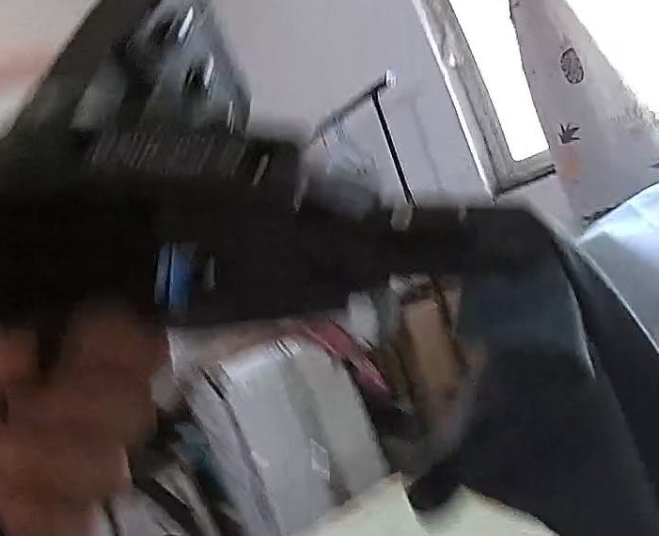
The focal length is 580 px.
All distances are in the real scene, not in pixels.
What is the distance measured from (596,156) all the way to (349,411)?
2.835ft

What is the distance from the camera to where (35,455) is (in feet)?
0.395

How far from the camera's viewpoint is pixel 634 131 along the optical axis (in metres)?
1.180

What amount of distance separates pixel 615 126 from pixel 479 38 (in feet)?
1.974

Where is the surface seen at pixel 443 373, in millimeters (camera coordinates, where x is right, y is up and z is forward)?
(321, -298, 1597)

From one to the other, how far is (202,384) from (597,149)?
3.581ft

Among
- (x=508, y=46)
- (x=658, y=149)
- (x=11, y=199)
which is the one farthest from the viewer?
(x=508, y=46)

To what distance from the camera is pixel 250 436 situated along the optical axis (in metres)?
1.271

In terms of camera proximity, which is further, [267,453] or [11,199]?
[267,453]

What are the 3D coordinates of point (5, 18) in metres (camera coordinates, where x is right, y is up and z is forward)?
(-1.453, 1.145, 2.084)

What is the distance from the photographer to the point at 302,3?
2157 mm

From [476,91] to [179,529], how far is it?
1.598 meters

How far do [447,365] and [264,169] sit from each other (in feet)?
5.122

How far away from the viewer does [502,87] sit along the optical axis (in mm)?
1617

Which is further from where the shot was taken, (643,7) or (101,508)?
(643,7)

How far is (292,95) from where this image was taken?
2290 mm

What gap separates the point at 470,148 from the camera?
1.692m

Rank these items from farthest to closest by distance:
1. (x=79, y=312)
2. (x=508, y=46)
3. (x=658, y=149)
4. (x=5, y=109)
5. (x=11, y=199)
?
(x=5, y=109) → (x=508, y=46) → (x=658, y=149) → (x=79, y=312) → (x=11, y=199)

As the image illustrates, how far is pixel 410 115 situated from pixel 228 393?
1.081 m

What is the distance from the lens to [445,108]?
1.729 metres

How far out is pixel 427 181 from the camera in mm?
1844

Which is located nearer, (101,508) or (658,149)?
(101,508)

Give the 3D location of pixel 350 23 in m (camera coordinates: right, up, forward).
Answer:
(0.042, 0.890, 1.976)
